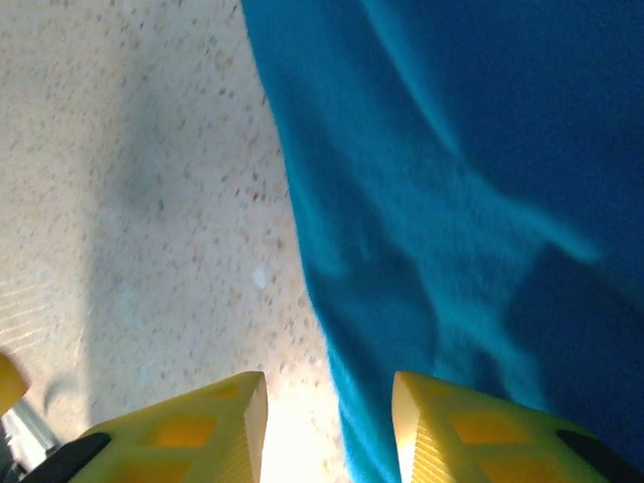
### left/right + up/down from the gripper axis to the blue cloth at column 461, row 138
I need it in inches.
right: 1.1 in, then up: 2.2 in

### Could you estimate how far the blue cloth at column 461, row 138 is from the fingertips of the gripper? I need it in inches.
2.5 in

